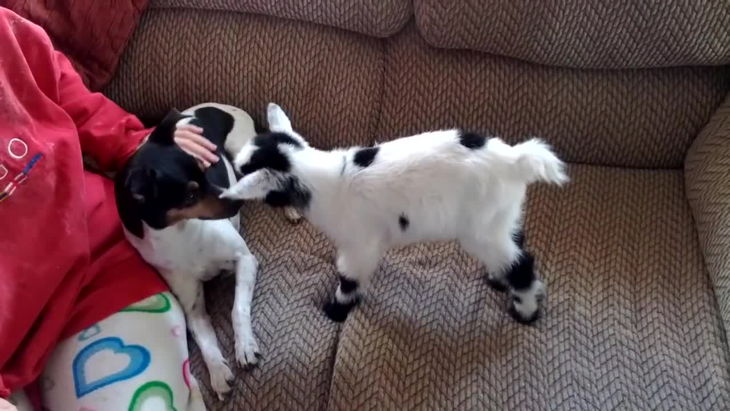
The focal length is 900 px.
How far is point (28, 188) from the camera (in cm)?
120.3
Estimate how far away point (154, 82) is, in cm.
148.9
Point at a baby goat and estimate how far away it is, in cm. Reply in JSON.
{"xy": [405, 200], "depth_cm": 116.9}
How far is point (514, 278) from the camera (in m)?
1.224
